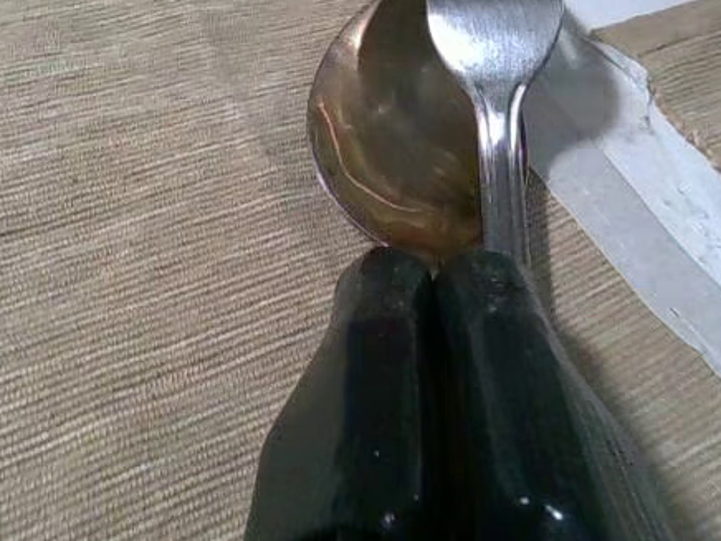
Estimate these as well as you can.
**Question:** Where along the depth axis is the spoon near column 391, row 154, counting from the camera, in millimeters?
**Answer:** 126 mm

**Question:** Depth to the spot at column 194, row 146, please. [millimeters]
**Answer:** 121 mm

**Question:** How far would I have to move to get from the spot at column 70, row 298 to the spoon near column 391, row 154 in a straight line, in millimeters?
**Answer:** 61 mm

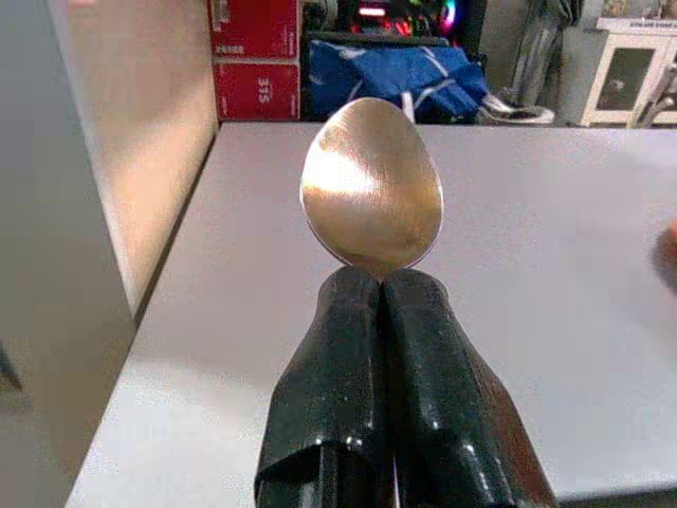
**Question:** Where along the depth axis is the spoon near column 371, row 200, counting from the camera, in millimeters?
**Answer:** 127 mm

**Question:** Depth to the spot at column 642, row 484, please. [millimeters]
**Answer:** 183 mm

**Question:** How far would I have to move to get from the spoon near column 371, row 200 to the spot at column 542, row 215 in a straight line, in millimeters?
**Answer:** 363 mm

